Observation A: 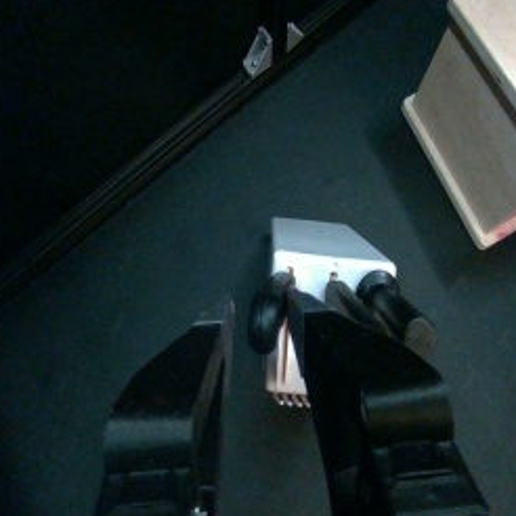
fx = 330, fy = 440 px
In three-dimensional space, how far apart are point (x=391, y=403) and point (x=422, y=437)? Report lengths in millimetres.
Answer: 9 mm.
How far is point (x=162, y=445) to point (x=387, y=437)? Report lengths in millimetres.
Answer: 48 mm.
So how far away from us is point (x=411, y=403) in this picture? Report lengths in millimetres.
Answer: 72 mm.
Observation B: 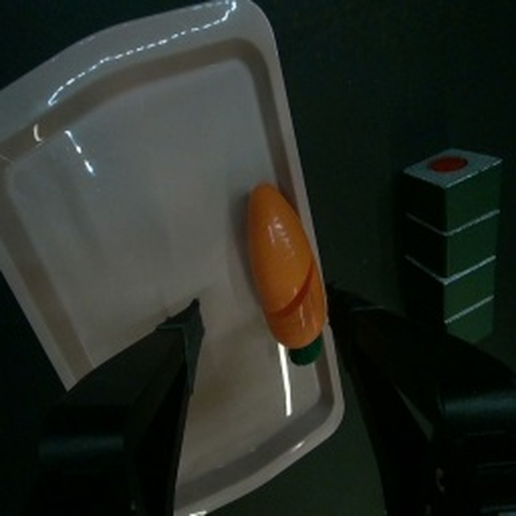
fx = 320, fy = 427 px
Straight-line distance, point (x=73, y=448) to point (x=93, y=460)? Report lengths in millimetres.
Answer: 5 mm.
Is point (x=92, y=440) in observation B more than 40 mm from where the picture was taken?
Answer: Yes.
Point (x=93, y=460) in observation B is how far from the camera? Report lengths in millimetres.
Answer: 69 mm.
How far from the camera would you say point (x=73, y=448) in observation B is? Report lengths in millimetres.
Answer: 69 mm.
